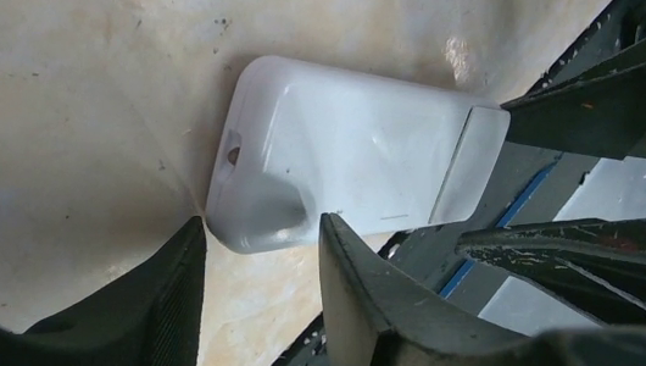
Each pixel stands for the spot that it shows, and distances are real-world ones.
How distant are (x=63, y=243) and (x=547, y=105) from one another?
0.187m

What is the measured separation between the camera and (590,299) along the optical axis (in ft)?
0.672

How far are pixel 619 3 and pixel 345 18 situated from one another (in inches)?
8.85

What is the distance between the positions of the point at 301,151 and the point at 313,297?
0.279 feet

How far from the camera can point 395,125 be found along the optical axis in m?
0.167

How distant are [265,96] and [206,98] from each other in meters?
0.016

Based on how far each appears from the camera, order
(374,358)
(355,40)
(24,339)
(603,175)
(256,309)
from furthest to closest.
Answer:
(603,175) → (256,309) → (355,40) → (374,358) → (24,339)

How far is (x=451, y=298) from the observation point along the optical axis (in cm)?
29.2

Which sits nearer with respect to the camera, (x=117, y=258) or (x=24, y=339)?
(x=24, y=339)

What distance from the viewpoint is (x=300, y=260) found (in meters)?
0.193

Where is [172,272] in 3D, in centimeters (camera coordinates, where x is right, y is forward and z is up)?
(-2.9, 9.8, -1.7)

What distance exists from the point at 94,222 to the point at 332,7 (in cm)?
8.9

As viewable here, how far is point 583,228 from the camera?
18.2cm

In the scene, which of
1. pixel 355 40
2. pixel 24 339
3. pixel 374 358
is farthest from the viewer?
pixel 355 40

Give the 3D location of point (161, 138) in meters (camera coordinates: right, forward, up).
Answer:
(-0.041, 0.129, 0.011)

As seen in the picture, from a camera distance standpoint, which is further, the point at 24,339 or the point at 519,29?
the point at 519,29

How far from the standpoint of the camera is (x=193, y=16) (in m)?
0.122

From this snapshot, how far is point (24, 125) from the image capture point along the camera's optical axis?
0.339 feet

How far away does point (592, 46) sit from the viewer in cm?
30.5

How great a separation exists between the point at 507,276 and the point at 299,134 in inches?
9.64

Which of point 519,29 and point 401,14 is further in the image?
point 519,29

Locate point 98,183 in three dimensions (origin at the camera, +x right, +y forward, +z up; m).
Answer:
(-0.054, 0.121, 0.000)

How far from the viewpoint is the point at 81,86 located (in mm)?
108
